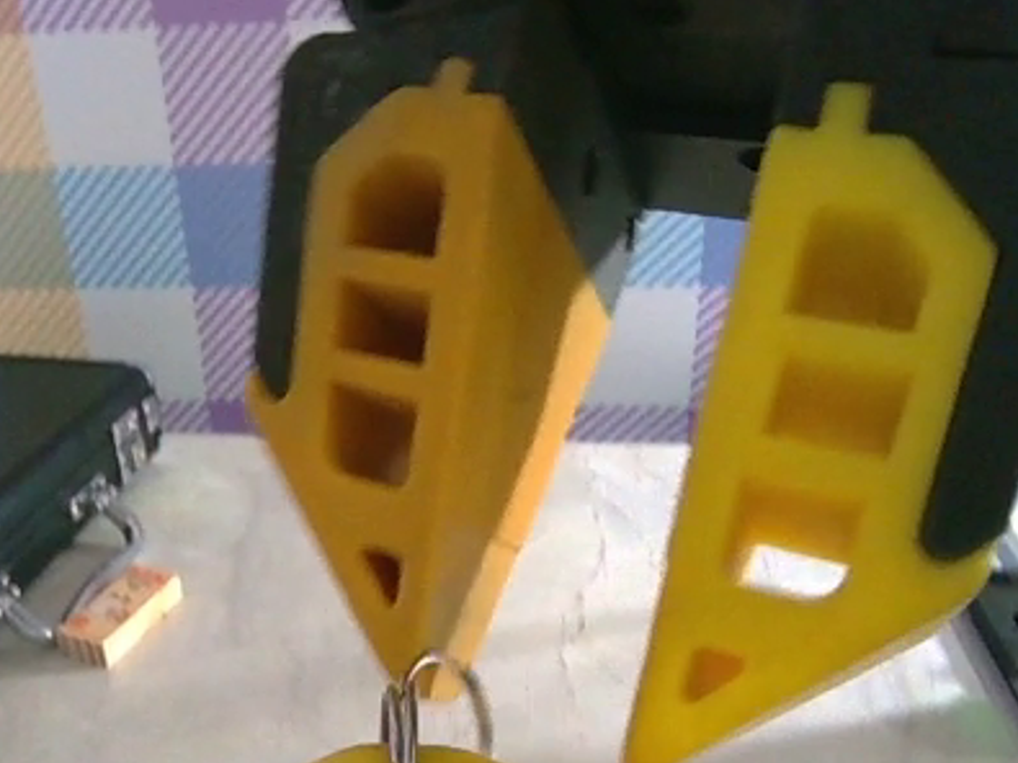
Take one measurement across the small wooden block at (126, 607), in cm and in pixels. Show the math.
Physical span ~ 6.3 cm
Edge pixels: (75, 656), (167, 569)
Span in pixels = sqrt((167 - 75)**2 + (656 - 569)**2) = 127 px
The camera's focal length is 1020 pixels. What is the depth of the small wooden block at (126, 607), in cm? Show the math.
Distance = focal length * physical span / span in pixels = 1020 * 6.3 / 127 = 50.6 cm
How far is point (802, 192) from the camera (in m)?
0.088
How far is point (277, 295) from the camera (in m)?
0.111
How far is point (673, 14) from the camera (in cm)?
11.3
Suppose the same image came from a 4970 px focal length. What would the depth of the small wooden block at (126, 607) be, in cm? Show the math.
Distance = focal length * physical span / span in pixels = 4970 * 6.3 / 127 = 246.5 cm
